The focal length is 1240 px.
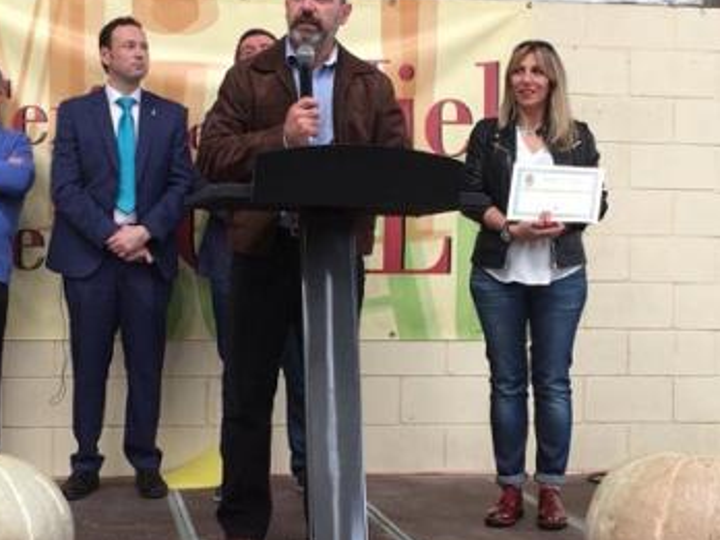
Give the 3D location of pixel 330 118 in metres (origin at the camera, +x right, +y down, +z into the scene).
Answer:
(-0.08, -0.41, 3.35)

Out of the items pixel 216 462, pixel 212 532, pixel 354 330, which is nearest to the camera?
pixel 354 330

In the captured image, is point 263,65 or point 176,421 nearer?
point 263,65

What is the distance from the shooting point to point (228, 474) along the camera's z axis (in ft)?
11.6

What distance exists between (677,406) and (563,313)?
1.65m

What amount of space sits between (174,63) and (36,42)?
0.58 meters

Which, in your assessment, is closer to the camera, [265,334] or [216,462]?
[265,334]

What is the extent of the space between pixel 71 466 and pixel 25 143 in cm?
129

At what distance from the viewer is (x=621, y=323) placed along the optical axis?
18.4 feet

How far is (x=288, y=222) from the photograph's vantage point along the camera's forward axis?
3.11 meters

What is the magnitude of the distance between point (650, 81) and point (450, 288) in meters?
1.31

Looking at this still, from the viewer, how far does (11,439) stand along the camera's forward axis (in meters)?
5.09

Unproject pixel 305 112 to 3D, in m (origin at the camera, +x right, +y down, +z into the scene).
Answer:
(-0.12, -0.34, 2.66)

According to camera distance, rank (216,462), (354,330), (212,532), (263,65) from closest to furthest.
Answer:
1. (354,330)
2. (263,65)
3. (212,532)
4. (216,462)

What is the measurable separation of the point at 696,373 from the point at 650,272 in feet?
1.65

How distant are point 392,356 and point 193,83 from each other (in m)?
1.45

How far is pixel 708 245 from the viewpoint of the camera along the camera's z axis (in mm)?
5671

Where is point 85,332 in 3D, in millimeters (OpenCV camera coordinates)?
(-1049, 238, 4729)

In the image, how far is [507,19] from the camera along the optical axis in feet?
18.0

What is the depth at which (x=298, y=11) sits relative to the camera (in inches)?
119

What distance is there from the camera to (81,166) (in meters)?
4.78

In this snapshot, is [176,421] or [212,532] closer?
[212,532]

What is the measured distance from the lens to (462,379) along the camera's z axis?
5457 millimetres
